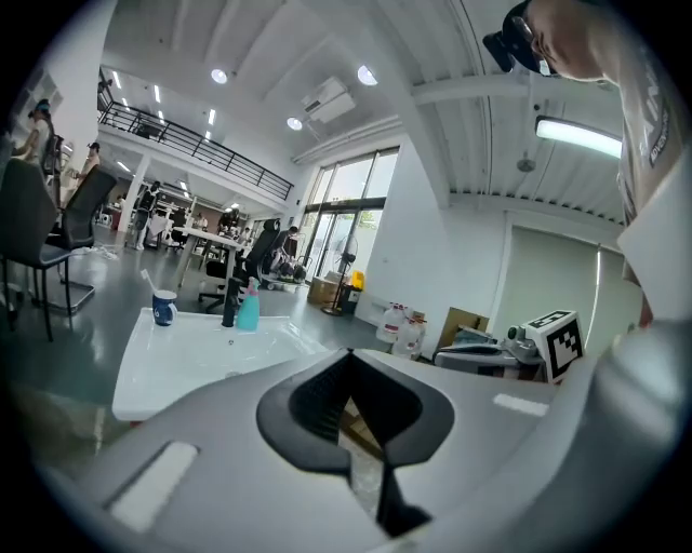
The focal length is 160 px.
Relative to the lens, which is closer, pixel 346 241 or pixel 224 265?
pixel 224 265

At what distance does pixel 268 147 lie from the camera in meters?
4.767

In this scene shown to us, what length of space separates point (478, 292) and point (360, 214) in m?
3.128

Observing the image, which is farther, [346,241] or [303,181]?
[303,181]

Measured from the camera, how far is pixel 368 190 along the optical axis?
4.025 m

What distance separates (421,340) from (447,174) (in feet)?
8.017

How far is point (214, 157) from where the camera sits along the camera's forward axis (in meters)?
3.663

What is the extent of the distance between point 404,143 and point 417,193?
5.408 ft

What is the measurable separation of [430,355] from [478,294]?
119.8 centimetres

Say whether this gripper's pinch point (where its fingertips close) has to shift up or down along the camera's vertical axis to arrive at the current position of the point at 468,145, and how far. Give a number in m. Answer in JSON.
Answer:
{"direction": "up", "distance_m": 1.551}

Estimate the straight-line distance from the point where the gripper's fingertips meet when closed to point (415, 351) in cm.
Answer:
227.5

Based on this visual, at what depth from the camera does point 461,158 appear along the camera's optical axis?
1587 millimetres

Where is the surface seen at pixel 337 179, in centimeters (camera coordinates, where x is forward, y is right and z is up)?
(492.7, -32.0, 312.3)

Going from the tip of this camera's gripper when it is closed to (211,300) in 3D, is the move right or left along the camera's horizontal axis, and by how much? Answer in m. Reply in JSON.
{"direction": "left", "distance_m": 1.571}

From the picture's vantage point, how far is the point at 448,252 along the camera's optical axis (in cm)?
239.7

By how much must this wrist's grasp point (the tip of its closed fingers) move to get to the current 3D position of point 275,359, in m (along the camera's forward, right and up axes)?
(0.332, -0.229, -0.206)

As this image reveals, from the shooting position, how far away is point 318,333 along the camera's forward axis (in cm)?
185.2

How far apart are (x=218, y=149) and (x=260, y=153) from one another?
145.0 centimetres

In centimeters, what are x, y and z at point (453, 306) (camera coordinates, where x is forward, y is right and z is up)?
(222.5, 162.2, -48.9)

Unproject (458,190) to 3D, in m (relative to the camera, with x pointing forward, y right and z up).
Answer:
(2.243, 1.859, 1.405)

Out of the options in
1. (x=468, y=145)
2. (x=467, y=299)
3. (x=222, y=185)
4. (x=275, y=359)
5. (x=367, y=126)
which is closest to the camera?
(x=275, y=359)

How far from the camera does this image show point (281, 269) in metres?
3.178

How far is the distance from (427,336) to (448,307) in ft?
1.863

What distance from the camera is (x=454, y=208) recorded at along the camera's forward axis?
94.15 inches

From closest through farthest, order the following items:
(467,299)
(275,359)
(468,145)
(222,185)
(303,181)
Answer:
1. (275,359)
2. (468,145)
3. (467,299)
4. (222,185)
5. (303,181)

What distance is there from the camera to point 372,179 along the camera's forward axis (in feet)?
13.113

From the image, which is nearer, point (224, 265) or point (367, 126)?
point (224, 265)
